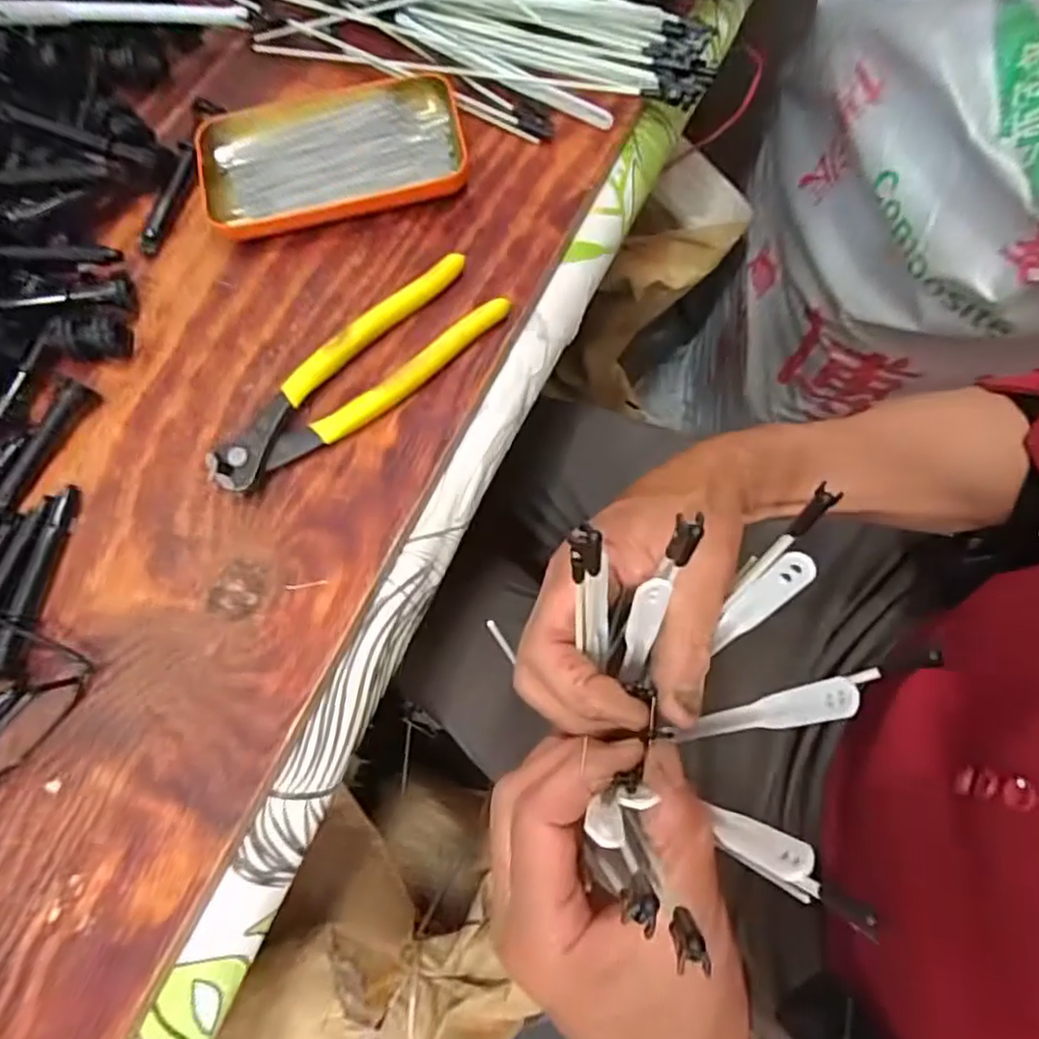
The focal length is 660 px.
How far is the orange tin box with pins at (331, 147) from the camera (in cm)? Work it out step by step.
Edges: (199, 185), (461, 127)
Physical span ≈ 14.7 cm
Span in the image = √((461 − 199)² + (185 − 127)²) = 268 px
Depth = focal length × physical span ÷ span in the image = 660 × 14.7 ÷ 268 = 36.2 cm
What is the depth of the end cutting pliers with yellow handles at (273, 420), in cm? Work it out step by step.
Edges: (208, 468), (464, 267)
Physical span ≈ 16.6 cm
Span in the image = √((464 − 208)² + (468 − 267)²) = 325 px
Depth = focal length × physical span ÷ span in the image = 660 × 16.6 ÷ 325 = 33.7 cm
